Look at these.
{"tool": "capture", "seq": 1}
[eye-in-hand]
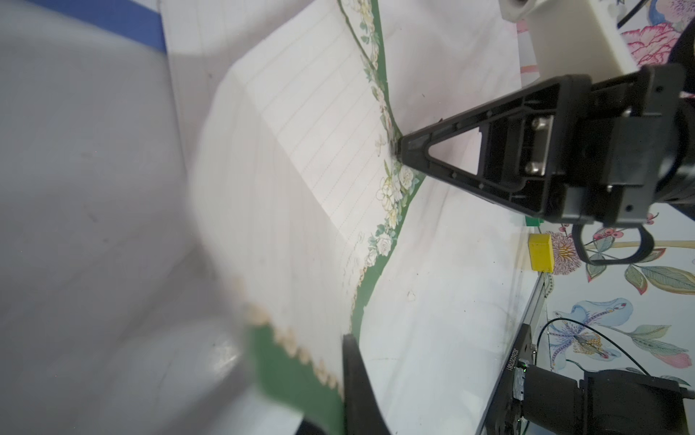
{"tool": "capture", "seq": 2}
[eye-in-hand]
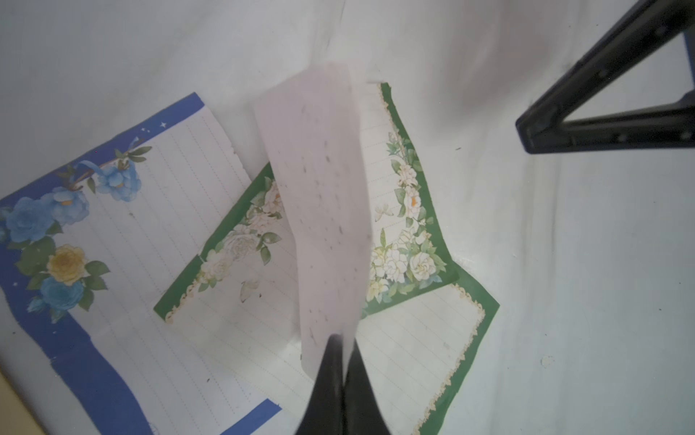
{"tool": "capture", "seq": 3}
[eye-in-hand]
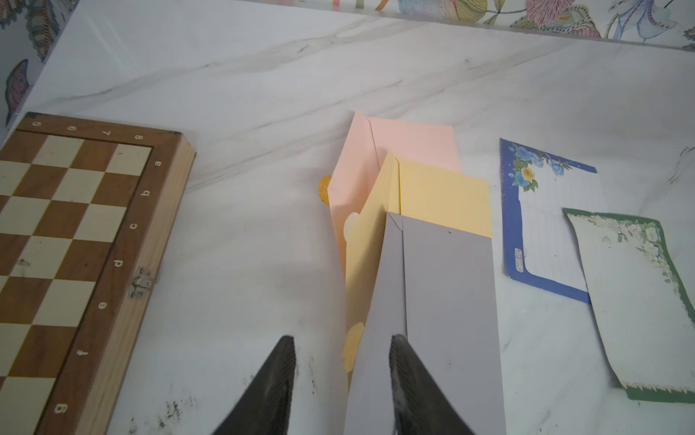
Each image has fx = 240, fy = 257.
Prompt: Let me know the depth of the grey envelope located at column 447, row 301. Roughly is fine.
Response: 216mm.

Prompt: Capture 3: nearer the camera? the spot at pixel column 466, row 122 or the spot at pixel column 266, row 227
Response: The spot at pixel column 266, row 227.

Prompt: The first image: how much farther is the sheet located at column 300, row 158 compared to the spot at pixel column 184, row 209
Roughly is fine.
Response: 27mm.

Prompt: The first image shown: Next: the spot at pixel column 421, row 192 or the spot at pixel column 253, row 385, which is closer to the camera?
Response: The spot at pixel column 253, row 385.

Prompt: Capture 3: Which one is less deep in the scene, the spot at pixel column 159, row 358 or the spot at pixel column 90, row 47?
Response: The spot at pixel column 159, row 358.

